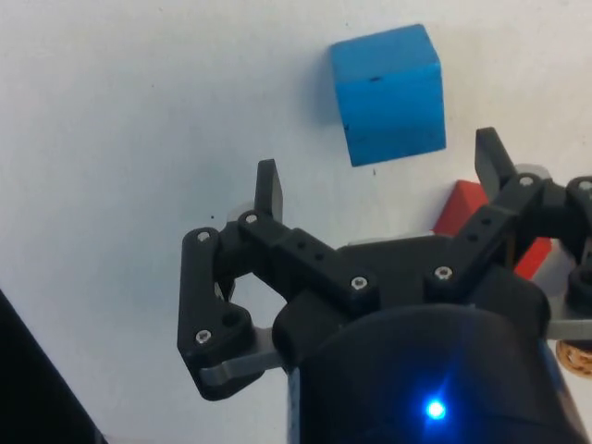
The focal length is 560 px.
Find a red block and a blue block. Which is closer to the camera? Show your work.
Red block: at (462, 211), depth ≈ 34.7 cm
Blue block: at (388, 92), depth ≈ 27.1 cm
Compare the depths: 27.1 < 34.7
Answer: blue block
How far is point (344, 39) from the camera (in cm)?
30.5
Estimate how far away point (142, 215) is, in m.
0.386
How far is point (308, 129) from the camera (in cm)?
34.1
